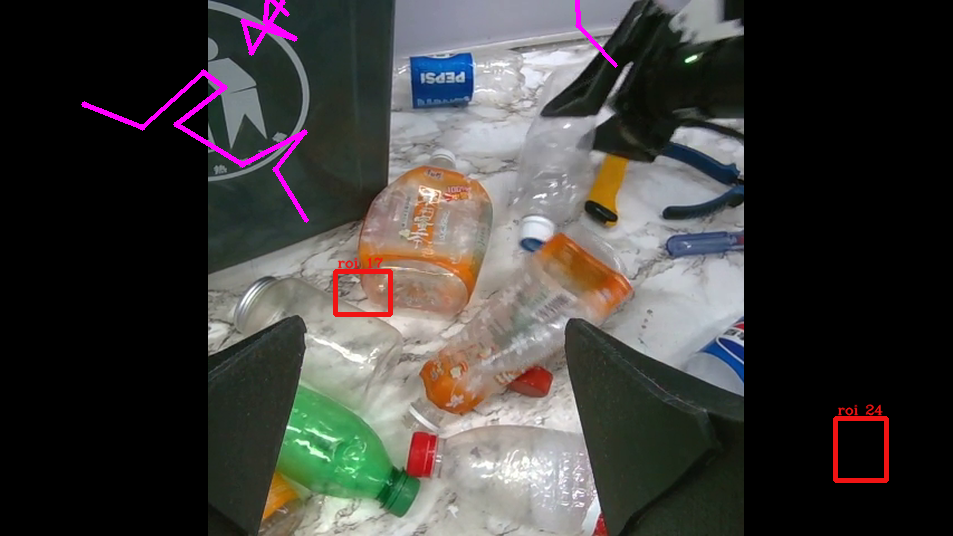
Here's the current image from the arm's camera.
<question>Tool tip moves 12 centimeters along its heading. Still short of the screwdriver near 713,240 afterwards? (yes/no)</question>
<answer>Yes</answer>
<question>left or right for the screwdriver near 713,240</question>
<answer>Right</answer>
